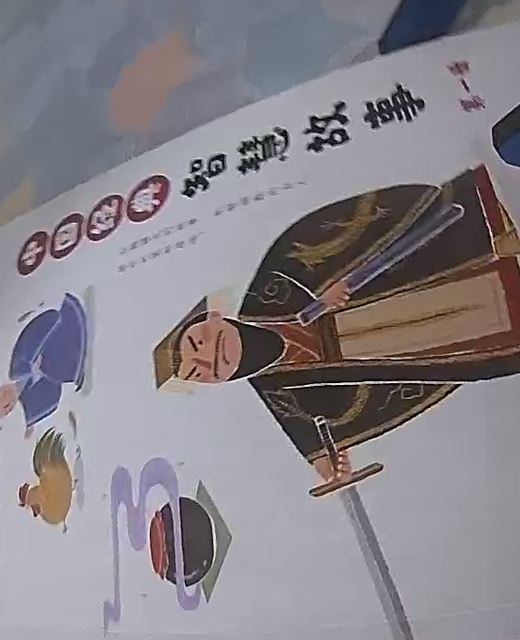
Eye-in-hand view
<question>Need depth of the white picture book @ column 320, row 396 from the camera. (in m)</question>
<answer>0.127</answer>
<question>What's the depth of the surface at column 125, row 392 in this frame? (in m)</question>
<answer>0.157</answer>
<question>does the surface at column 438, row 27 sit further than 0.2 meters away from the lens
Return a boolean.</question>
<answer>False</answer>
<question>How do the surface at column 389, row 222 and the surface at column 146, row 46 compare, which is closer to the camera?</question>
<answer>surface at column 389, row 222</answer>
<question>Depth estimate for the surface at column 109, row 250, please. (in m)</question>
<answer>0.185</answer>
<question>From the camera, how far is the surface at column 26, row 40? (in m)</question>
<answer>0.340</answer>
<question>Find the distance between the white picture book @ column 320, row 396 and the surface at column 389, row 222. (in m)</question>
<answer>0.047</answer>
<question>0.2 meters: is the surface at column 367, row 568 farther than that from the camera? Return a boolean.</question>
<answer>False</answer>
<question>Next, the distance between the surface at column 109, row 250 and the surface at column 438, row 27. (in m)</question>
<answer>0.129</answer>
